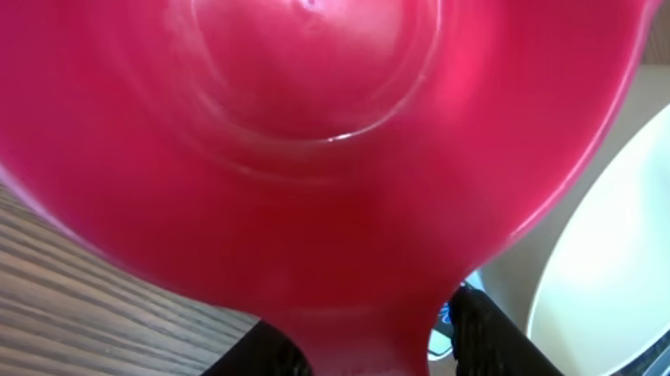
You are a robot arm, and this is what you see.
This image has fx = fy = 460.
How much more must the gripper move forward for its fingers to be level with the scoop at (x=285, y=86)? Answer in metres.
Close to 0.028 metres.
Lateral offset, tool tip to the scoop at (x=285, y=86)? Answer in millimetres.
I'd say 24 millimetres left.
